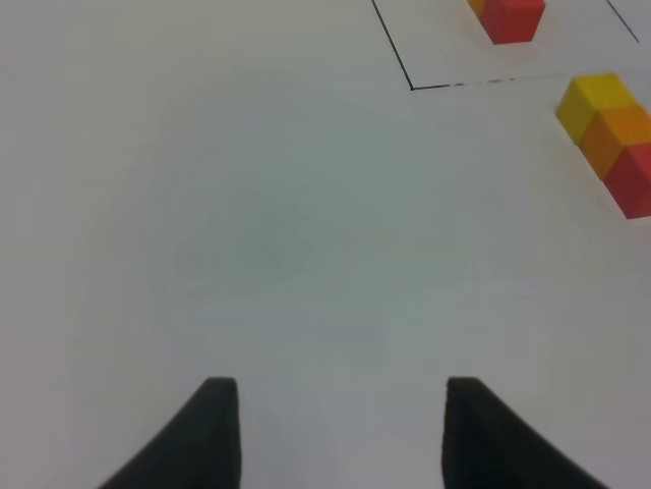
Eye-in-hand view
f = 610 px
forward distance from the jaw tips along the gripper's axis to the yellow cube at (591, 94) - 39.9 centimeters
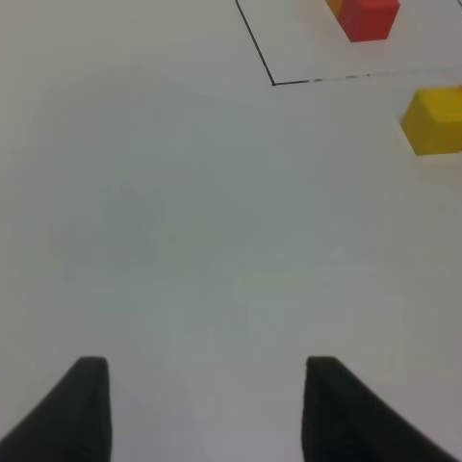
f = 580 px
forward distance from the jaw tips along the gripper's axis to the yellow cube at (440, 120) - 37.0 centimeters
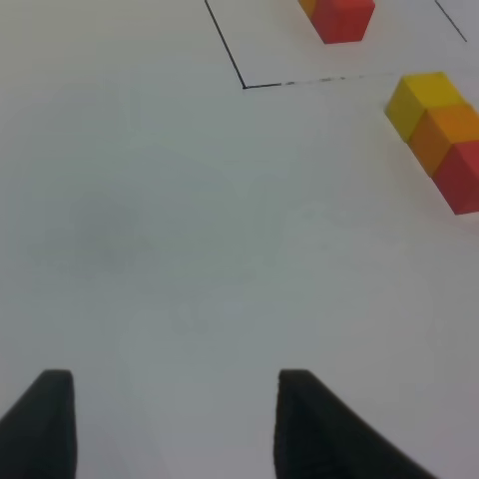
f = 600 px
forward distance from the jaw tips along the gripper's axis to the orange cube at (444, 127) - 36.5 centimeters
